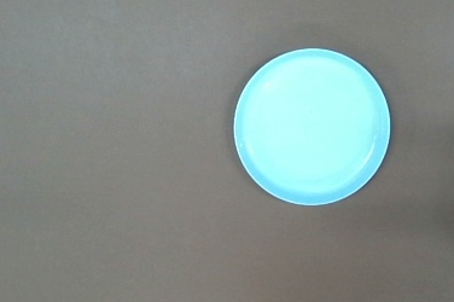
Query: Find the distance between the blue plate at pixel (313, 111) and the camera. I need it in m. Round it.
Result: 0.56 m.
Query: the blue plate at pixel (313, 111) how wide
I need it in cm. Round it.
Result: 18 cm.
